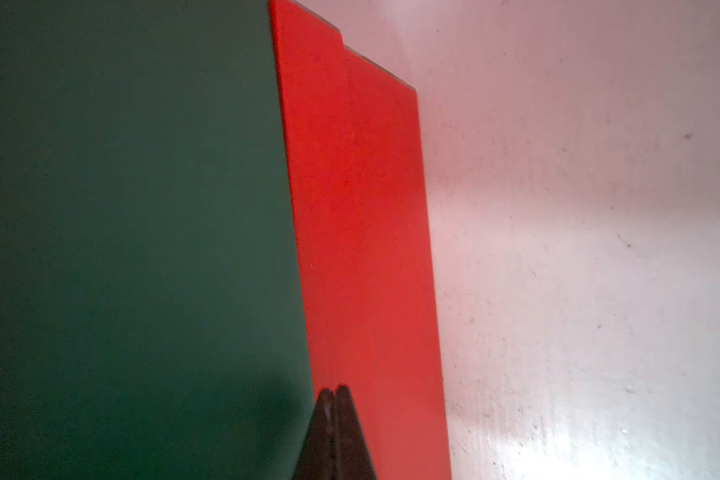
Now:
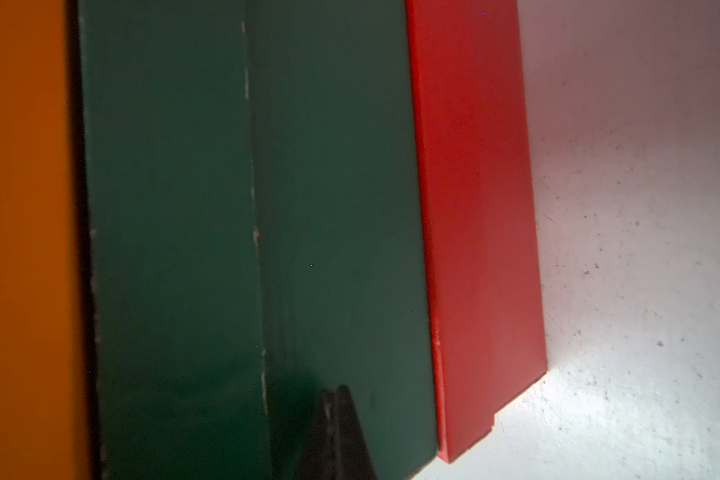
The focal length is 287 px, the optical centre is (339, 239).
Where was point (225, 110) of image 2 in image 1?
out of view
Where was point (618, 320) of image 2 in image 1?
out of view
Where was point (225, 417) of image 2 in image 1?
out of view
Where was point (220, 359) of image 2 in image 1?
out of view
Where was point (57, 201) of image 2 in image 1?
out of view
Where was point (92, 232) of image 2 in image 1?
out of view
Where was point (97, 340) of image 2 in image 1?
moved
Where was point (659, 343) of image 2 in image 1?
out of view
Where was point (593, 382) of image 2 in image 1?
out of view
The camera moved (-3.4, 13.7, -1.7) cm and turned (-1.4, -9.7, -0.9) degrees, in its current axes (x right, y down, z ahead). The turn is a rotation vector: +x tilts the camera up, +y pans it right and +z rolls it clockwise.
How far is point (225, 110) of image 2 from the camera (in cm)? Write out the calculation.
In image 1: out of view, so can't triangulate
Estimated depth: about 8.1 cm
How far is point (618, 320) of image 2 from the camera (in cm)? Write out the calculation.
In image 1: out of view, so can't triangulate
Estimated depth: about 16.6 cm
